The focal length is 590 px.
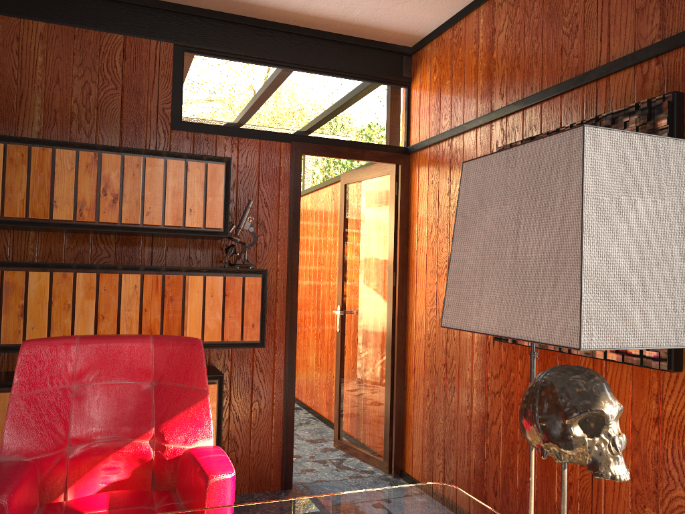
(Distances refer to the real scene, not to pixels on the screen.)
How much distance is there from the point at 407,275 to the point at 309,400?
83.1 inches

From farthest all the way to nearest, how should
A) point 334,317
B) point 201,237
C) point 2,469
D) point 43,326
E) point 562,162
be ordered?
point 334,317
point 201,237
point 43,326
point 2,469
point 562,162

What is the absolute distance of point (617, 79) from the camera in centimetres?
212

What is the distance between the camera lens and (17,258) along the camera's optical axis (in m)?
2.82

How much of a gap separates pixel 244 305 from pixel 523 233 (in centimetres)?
221

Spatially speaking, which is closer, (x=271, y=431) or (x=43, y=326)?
(x=43, y=326)

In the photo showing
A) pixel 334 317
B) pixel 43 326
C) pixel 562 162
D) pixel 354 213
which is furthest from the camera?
pixel 334 317

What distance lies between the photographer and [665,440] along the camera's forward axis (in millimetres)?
1885

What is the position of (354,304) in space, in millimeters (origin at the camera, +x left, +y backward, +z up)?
(-79, -3984, -321)

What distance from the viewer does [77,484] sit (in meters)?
1.90

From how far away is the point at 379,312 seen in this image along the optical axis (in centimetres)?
373

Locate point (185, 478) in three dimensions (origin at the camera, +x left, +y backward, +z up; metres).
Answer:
(0.46, -1.75, -0.65)

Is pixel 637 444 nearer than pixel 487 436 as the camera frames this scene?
Yes

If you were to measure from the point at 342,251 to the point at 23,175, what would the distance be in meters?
2.11

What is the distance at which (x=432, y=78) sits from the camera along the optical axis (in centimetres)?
337

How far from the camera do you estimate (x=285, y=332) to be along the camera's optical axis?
129 inches

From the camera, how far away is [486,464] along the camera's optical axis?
276 centimetres

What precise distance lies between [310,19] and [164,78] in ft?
2.79

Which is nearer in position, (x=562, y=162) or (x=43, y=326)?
(x=562, y=162)

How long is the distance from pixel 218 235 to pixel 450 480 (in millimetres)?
1708

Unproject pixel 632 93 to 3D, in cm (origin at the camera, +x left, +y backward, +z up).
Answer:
(-100, -206, 57)

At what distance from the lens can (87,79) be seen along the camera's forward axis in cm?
295

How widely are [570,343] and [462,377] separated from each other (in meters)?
2.34
